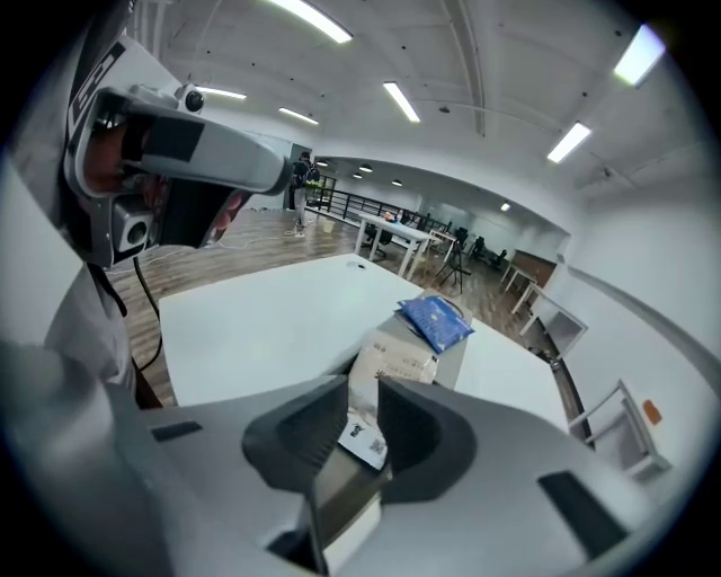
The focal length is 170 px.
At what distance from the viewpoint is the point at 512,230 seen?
171.97 inches

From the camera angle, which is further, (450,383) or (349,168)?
(349,168)

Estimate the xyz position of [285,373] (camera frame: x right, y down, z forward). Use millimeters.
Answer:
(-97, 103, 194)

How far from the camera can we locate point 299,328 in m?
0.27

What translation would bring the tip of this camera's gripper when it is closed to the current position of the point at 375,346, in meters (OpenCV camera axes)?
(0.022, 0.007, 0.078)

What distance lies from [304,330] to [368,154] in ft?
18.58

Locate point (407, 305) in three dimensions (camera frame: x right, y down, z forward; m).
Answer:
(0.068, 0.020, 0.248)

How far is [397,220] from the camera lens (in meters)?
2.26

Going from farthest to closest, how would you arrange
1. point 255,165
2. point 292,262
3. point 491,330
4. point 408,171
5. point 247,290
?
point 408,171 → point 292,262 → point 491,330 → point 247,290 → point 255,165

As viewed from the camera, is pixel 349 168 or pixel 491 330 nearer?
pixel 491 330

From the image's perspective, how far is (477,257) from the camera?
5441 millimetres

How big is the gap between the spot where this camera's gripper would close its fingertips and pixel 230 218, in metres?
0.15

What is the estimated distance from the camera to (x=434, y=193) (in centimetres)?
455.8

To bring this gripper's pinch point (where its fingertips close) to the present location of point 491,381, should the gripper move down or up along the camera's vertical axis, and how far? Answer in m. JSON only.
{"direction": "down", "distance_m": 0.119}

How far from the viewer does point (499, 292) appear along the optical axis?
3.72 meters

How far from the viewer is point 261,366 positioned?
19.1 centimetres

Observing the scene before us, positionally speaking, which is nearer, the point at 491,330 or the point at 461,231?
the point at 491,330

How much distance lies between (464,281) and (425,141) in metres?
3.62

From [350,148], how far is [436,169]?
2754 mm

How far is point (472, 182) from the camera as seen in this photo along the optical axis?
10.310 feet

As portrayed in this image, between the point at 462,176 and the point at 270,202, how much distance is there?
5.54 m

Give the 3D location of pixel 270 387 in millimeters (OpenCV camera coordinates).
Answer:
(-108, 112, 174)

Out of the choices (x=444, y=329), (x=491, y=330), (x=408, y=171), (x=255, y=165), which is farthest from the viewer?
(x=408, y=171)

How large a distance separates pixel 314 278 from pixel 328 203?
5.83 meters

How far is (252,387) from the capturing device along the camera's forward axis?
165mm

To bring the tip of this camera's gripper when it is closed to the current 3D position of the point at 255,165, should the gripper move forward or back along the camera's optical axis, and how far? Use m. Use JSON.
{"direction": "back", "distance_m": 0.045}

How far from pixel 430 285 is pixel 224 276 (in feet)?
9.23
